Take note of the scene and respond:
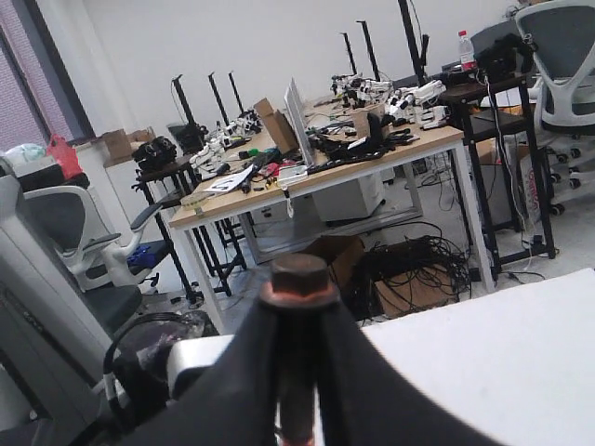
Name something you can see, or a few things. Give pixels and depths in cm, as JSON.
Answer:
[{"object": "rust-coloured hex-head bolt", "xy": [299, 278], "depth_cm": 10.3}]

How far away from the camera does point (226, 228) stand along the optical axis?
3.298 metres

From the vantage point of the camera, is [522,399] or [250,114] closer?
[522,399]

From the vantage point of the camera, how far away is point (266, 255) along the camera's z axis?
319.7 centimetres

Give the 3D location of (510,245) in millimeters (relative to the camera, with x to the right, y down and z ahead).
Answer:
(1060, 220, 2283)

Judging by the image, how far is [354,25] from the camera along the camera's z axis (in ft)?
14.596

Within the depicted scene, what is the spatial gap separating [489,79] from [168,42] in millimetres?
3584

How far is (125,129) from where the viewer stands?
482.9cm

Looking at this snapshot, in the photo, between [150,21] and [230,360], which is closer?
[230,360]

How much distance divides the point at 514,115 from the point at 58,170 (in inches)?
111.81

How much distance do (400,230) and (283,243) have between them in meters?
0.865

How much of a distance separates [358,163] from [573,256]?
3.665 ft

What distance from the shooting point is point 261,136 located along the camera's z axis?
328.4 centimetres

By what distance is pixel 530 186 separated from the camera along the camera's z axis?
228.8 centimetres

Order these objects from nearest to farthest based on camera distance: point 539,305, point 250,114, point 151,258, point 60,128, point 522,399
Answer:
point 522,399
point 539,305
point 151,258
point 250,114
point 60,128

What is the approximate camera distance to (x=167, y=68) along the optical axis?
15.346 feet

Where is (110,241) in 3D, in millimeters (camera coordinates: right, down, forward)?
(-982, 206, 2382)

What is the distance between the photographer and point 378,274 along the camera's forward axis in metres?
2.057
